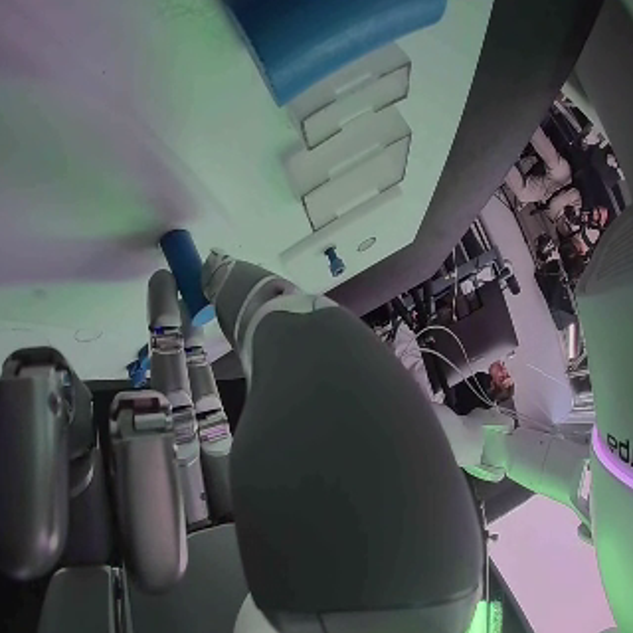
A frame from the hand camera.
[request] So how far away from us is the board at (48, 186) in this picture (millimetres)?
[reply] 65mm
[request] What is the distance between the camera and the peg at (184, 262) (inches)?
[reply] 4.9in
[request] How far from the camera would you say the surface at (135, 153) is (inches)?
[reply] 3.3in
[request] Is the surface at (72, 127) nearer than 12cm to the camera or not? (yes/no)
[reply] yes
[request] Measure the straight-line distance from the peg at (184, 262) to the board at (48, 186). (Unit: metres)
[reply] 0.072m
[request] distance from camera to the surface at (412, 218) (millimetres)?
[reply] 293mm
